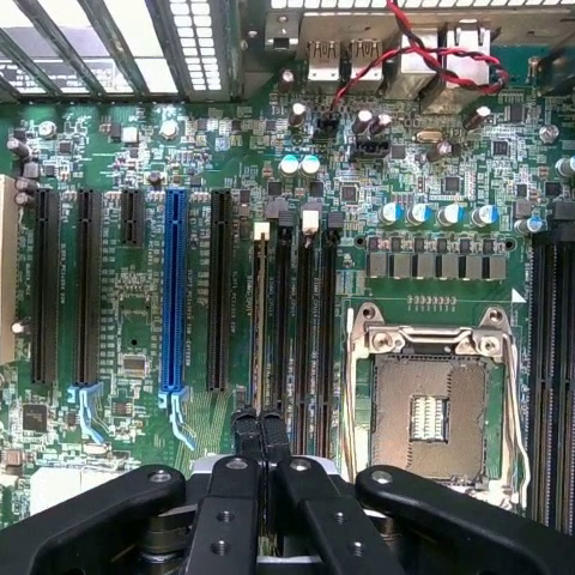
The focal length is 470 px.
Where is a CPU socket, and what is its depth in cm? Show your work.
Position in the image: (427, 413)
Endpoints: (342, 402), (518, 407)
Apparent size = sqrt((518 - 342)^2 + (407 - 402)^2) = 176 px
True size: about 7.6 cm
Distance = focal length * true size / apparent size = 470 * 7.6 / 176 = 20.3 cm
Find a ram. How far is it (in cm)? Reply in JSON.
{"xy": [260, 313], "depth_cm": 19.3}
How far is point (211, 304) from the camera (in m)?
0.21
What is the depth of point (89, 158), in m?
0.22
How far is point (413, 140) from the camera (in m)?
0.21
